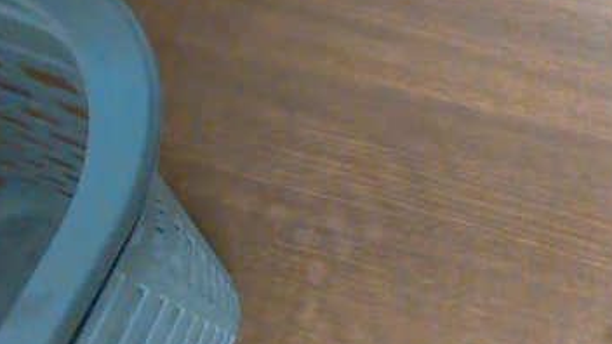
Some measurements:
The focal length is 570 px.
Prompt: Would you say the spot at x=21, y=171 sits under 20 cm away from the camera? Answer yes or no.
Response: No.

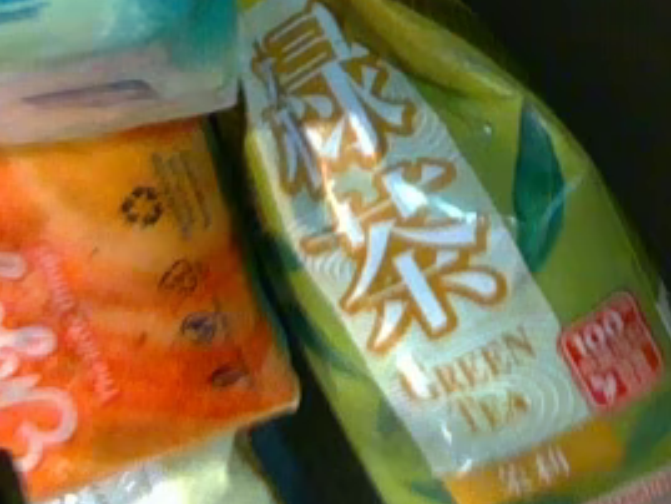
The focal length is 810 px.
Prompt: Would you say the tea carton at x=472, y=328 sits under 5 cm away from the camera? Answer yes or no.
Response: No.

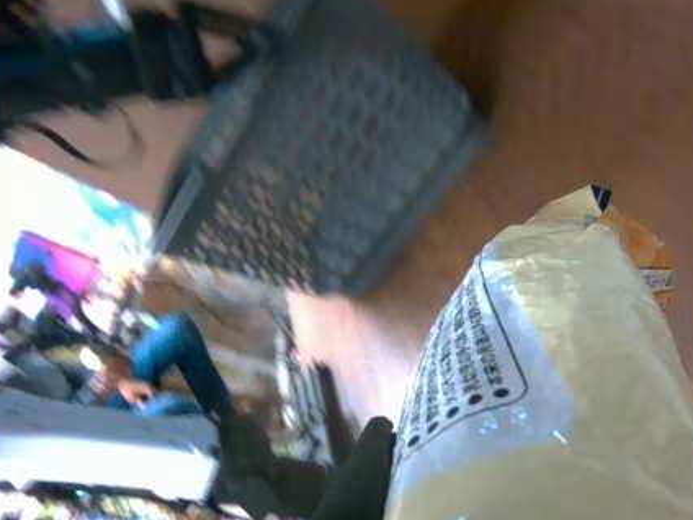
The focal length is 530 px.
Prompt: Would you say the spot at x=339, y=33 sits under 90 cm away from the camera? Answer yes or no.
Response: Yes.

